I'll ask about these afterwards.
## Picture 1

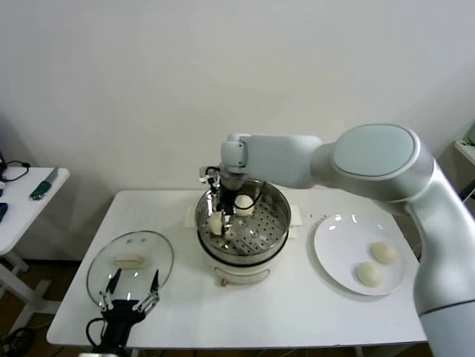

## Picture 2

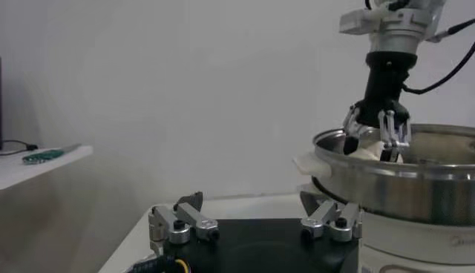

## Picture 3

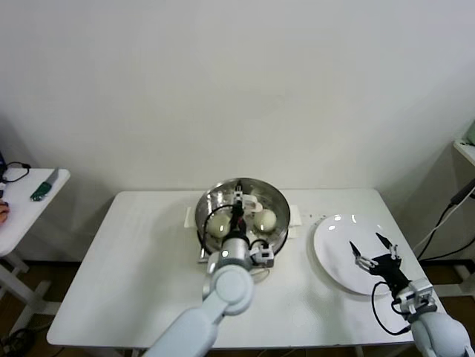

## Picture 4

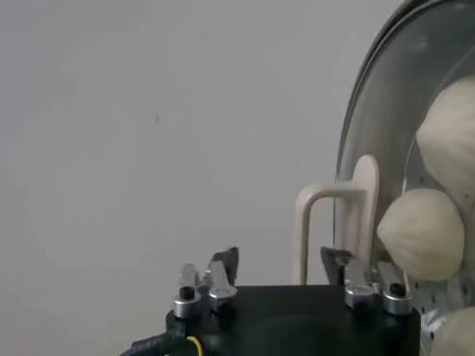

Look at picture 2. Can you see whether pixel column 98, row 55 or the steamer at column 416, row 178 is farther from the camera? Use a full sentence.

Measured from the camera, the farther of pixel column 98, row 55 and the steamer at column 416, row 178 is pixel column 98, row 55.

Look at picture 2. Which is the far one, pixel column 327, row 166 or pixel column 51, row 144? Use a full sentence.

Depth comparison of pixel column 327, row 166 and pixel column 51, row 144: the farther is pixel column 51, row 144.

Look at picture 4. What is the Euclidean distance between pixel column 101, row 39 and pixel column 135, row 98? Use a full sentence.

The distance separating pixel column 101, row 39 and pixel column 135, row 98 is roughly 102 mm.

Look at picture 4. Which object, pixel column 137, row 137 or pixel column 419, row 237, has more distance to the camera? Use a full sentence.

Of pixel column 137, row 137 and pixel column 419, row 237, the camera is farther from pixel column 137, row 137.

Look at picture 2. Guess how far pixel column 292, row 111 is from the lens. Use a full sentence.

Looking through the camera, pixel column 292, row 111 is about 697 mm away.

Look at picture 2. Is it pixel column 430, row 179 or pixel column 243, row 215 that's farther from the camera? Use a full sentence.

As for pixel column 430, row 179 and pixel column 243, row 215, the farther away is pixel column 243, row 215.

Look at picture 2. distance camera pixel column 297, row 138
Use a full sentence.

Pixel column 297, row 138 sits 714 mm from the camera.

